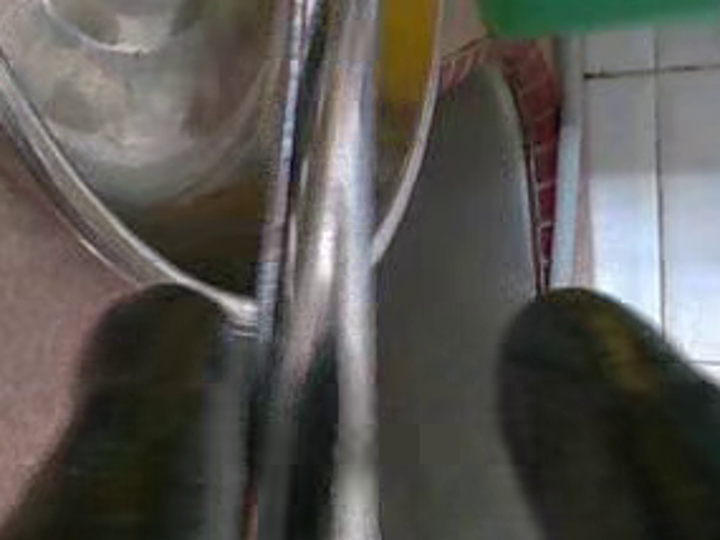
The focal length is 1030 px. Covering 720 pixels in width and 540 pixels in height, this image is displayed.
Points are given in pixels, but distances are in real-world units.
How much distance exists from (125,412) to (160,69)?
121 mm

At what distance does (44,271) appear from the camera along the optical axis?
0.148 m

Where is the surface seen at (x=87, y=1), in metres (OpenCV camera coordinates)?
(-0.046, -0.045, 0.165)

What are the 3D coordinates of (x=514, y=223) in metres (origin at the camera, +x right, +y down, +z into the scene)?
(0.071, -0.022, 0.473)

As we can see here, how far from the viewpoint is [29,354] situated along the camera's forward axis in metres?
0.146

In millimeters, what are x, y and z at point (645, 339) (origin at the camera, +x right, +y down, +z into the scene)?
(25, 6, 91)

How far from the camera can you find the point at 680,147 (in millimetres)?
520

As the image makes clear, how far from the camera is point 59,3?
158 mm

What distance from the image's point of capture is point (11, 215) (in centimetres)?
14.2

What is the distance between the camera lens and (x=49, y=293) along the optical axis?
0.150 meters

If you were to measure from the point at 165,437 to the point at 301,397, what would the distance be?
0.061 ft

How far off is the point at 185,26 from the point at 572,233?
1.033 ft

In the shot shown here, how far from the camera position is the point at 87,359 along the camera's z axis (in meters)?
0.093

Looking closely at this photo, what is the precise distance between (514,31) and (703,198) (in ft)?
0.687

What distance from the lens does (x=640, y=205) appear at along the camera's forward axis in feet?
1.757

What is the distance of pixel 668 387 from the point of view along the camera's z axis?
82 mm
